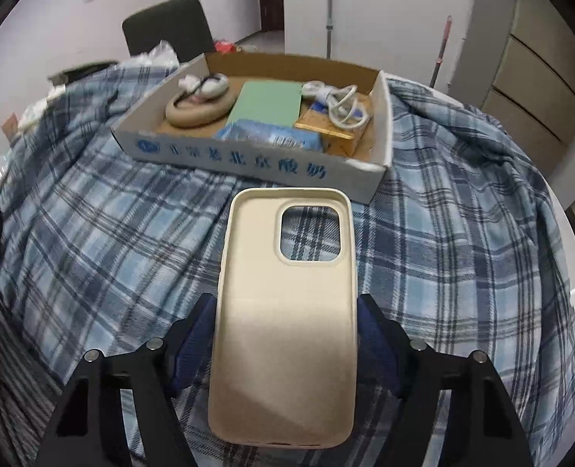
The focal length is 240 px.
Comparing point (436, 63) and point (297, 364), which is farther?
point (436, 63)

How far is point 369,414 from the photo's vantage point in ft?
0.32

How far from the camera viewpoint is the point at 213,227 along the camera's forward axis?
0.505 feet

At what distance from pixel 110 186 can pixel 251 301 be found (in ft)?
0.61

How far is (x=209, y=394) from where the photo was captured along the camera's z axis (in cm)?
9.3

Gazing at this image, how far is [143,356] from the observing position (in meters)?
0.06

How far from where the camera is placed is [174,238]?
0.15 metres

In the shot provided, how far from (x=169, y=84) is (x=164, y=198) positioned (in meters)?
0.16

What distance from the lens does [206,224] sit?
0.15 metres

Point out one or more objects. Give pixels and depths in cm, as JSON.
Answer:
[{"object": "plaid cloth", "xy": [93, 248], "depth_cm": 14.6}]

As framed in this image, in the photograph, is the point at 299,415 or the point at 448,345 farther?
the point at 448,345

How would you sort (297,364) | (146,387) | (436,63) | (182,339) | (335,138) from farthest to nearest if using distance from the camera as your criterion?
(436,63), (335,138), (297,364), (182,339), (146,387)

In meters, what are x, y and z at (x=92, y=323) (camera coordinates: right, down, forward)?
(-0.140, 0.065, 0.116)

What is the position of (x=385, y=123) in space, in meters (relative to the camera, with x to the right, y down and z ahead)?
(0.076, -0.085, 0.156)

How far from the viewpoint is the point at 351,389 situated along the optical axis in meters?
0.09

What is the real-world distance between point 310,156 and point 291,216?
0.04 metres

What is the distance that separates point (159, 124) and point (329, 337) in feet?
0.88

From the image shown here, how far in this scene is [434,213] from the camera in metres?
0.16
